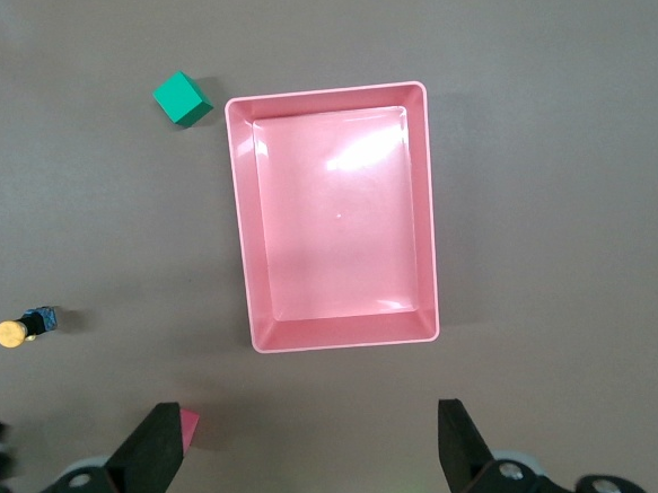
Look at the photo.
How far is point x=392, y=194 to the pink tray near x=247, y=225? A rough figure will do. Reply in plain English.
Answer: Around 21 centimeters, point to point.
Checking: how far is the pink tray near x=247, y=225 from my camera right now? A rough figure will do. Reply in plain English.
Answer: Roughly 58 centimeters.
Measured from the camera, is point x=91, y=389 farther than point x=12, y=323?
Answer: Yes
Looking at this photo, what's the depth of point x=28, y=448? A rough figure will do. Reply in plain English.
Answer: I'd say 72 centimeters.
